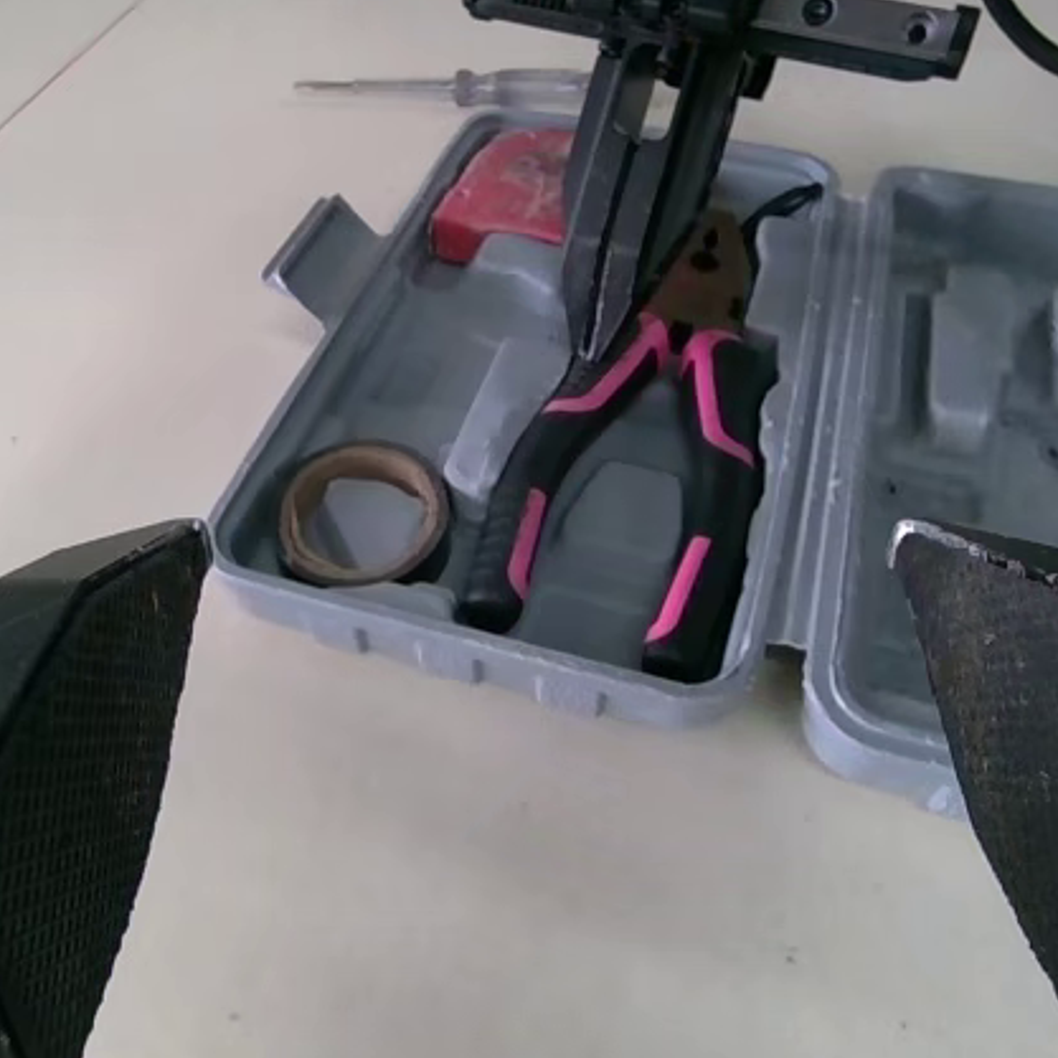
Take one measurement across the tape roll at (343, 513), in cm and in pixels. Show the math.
Actual size ~ 3.9 cm
Opposite edges: (280, 513), (450, 513)
Size in pixels = 450 - 280 = 170 px
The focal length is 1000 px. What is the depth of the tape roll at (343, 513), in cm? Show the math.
Distance = focal length * actual size / size in pixels = 1000 * 3.9 / 170 = 22.9 cm
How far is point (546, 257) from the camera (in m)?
0.28
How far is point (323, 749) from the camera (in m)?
0.20
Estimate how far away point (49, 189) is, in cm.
34.1
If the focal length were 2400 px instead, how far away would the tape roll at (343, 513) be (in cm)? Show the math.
Distance = focal length * actual size / size in pixels = 2400 * 3.9 / 170 = 55.1 cm
